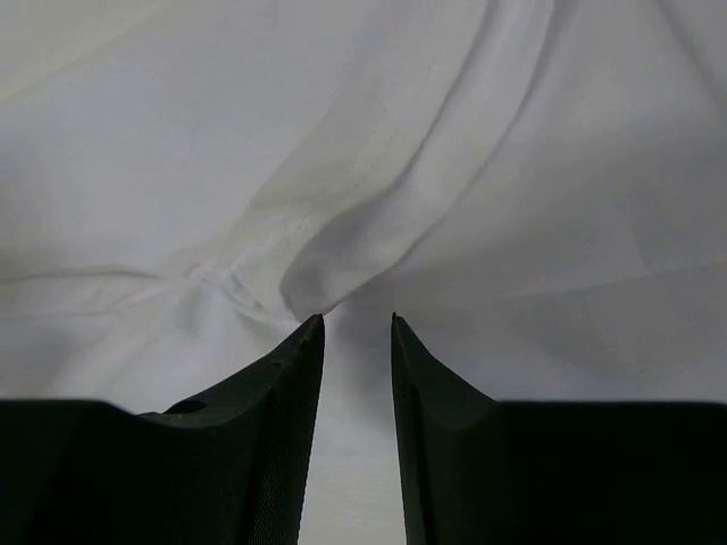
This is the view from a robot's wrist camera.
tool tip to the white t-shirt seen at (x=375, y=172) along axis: 5 cm
